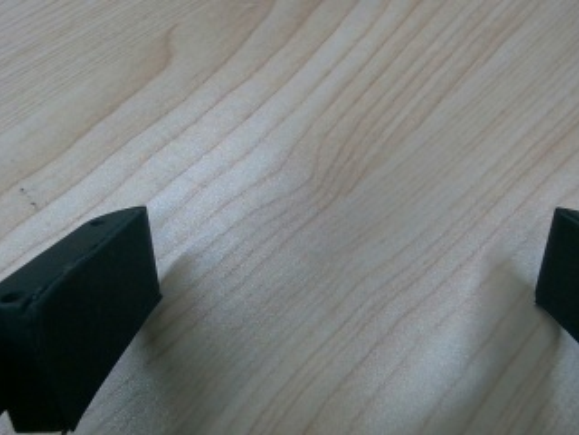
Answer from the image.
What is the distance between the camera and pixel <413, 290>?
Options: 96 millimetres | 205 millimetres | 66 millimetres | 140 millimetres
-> 96 millimetres
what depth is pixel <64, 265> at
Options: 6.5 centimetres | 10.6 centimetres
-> 6.5 centimetres
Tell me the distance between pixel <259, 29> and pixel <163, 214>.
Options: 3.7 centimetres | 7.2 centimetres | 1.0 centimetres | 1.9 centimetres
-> 7.2 centimetres
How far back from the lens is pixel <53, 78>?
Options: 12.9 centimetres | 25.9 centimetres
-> 12.9 centimetres
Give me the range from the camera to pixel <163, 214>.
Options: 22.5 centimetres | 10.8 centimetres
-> 10.8 centimetres
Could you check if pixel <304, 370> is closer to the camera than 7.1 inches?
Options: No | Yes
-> Yes
